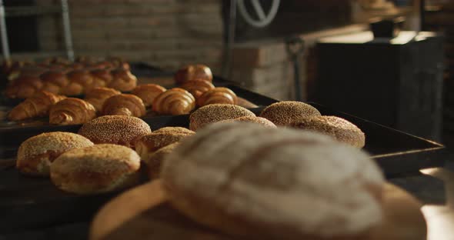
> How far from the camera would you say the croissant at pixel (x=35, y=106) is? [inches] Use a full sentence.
The range from the camera to the croissant at pixel (x=35, y=106) is 54.5 in.
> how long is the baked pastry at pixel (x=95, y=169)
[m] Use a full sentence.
Judging from the image, the baked pastry at pixel (x=95, y=169) is about 0.106 m long.
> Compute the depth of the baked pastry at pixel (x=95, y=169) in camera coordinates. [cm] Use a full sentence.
The distance from the camera to the baked pastry at pixel (x=95, y=169) is 90.4 cm.
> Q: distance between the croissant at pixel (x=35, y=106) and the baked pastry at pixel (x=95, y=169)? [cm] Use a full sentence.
A straight line from the croissant at pixel (x=35, y=106) to the baked pastry at pixel (x=95, y=169) would be 52.4 cm long.
